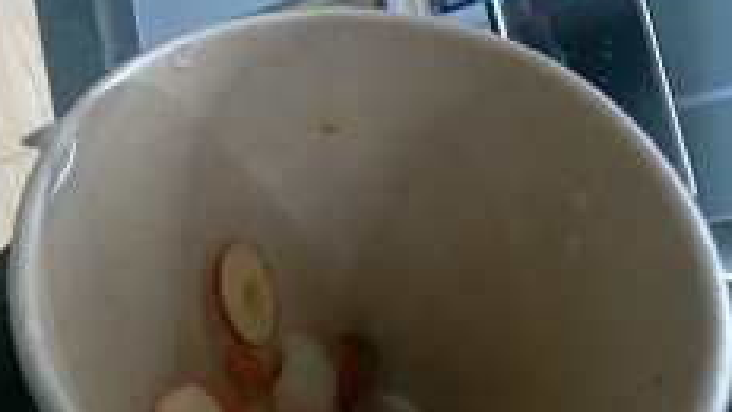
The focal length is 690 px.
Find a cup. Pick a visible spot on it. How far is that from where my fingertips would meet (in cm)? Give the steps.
Where the fingertips would meet: pixel (322, 233), depth ≈ 11.2 cm
Cup: pixel (454, 198), depth ≈ 10.7 cm
Forward = object depth - fingertip depth = 10.7 - 11.2 = -0.5 cm
Right of the fingertips ≈ 2.0 cm
Down from the fingertips ≈ -0.6 cm
Straight-line distance = sqrt(forward^2 + right^2 + down^2) = sqrt((-0.5)^2 + 2.0^2 + (-0.6)^2) = 2.1 cm
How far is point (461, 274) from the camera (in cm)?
11.1
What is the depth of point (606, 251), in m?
0.084
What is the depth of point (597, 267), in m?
0.085
